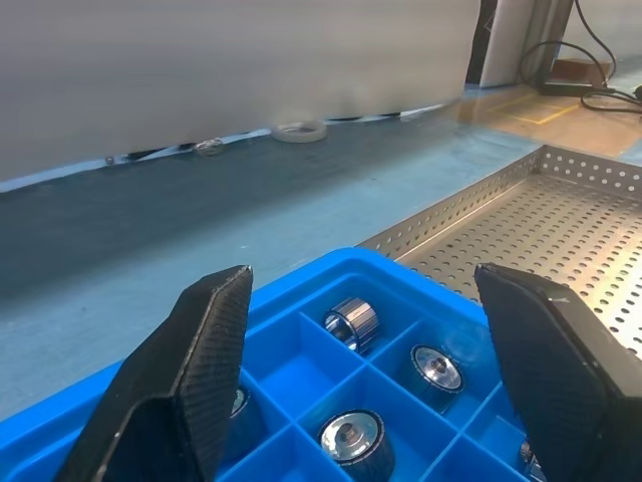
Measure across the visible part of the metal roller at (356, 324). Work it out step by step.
Physical size ≈ 3.1 cm
Opposite edges: (335, 307), (374, 338)
Size in the image = √((374 - 335)² + (338 - 307)²) = 50 px
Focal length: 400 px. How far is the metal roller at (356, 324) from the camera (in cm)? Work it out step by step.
Distance = focal length × physical size / size in the image = 400 × 3.1 / 50 = 24.8 cm
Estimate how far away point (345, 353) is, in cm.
22.3
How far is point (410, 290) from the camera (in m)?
0.244
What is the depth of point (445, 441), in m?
0.184
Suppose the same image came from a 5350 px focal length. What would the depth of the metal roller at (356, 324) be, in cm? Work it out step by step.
Distance = focal length × physical size / size in the image = 5350 × 3.1 / 50 = 331.7 cm
